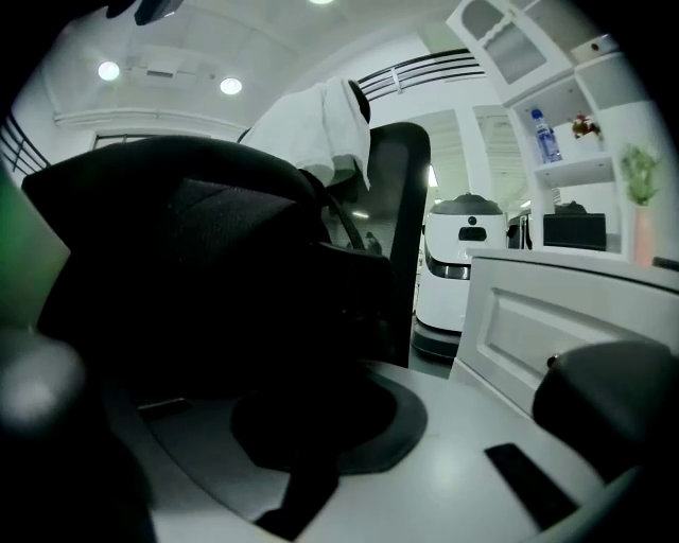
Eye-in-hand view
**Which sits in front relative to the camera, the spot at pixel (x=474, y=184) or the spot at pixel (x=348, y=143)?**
The spot at pixel (x=348, y=143).

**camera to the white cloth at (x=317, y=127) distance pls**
Roughly 154 mm.

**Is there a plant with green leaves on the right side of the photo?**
Yes, a plant with green leaves stands on the right side.

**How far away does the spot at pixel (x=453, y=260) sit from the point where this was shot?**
825 mm, roughly.

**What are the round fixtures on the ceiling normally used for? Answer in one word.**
Lighting

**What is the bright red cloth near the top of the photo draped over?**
The cloth is white, not red, and it is draped over something black, which looks like the back of a chair.

